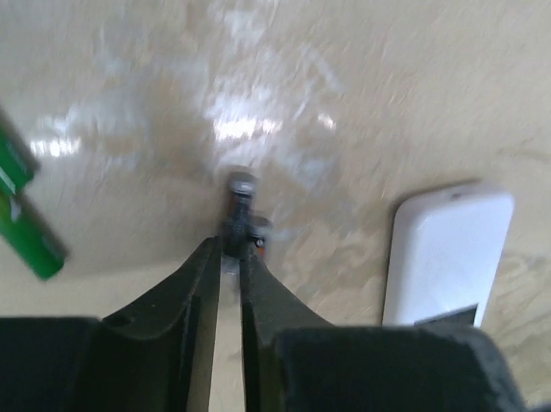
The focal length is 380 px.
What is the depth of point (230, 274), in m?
0.167
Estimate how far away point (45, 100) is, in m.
0.118
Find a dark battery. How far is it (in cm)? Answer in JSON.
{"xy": [242, 203], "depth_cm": 14.4}
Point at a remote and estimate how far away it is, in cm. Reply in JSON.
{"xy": [445, 254], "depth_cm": 16.8}
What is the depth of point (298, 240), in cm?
16.7
